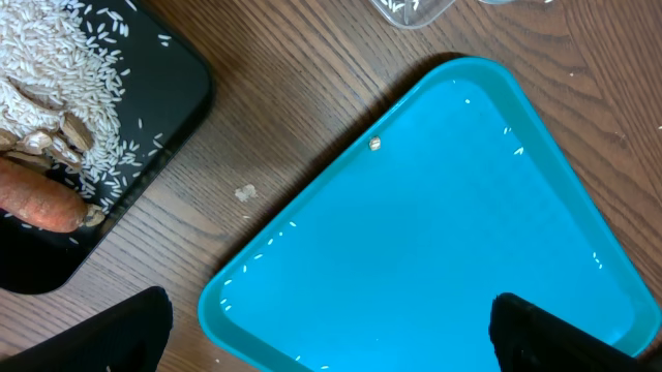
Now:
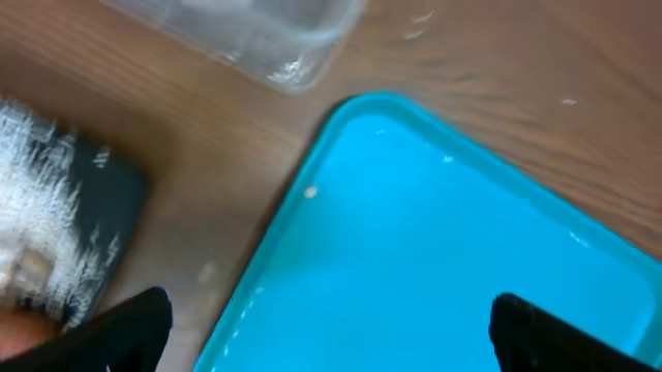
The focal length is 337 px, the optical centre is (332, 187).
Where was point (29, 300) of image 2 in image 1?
[64, 166]
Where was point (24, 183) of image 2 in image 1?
[75, 38]
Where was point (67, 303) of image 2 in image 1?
[103, 180]
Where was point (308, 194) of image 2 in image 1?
[373, 145]
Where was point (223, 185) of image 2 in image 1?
[290, 106]
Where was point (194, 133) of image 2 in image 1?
[276, 38]
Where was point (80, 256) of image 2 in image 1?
[123, 138]
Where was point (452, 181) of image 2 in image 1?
[514, 172]
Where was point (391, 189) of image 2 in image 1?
[454, 163]
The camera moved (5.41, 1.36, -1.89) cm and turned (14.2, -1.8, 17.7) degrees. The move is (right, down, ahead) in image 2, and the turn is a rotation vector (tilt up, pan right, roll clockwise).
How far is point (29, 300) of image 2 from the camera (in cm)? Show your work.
Match in image 1: (64, 166)
Lens distortion: small
With the camera's turn undone = (64, 166) rotated by (-14.2, 1.8, -17.7) degrees = (88, 332)
Disparity in x = 88 − 29 = 59 px
Pixels from centre = 88 − 332 = -244 px
Depth = (focal length × move right − pixels from centre × move ahead) ÷ disparity = (337 × 5.41 − (-244) × (-1.89)) ÷ 59 = (1823.17 − 461.16) ÷ 59 = 1362.01 ÷ 59 = 23.1 cm
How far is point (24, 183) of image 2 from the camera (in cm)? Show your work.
Match in image 1: (75, 38)
Lens distortion: small
With the camera's turn undone = (75, 38) rotated by (-14.2, 1.8, -17.7) degrees = (84, 206)
Disparity in x = 84 − 24 = 60 px
Pixels from centre = 84 − 332 = -248 px
Depth = (focal length × move right − pixels from centre × move ahead) ÷ disparity = (337 × 5.41 − (-248) × (-1.89)) ÷ 60 = (1823.17 − 468.72) ÷ 60 = 1354.45 ÷ 60 = 22.6 cm
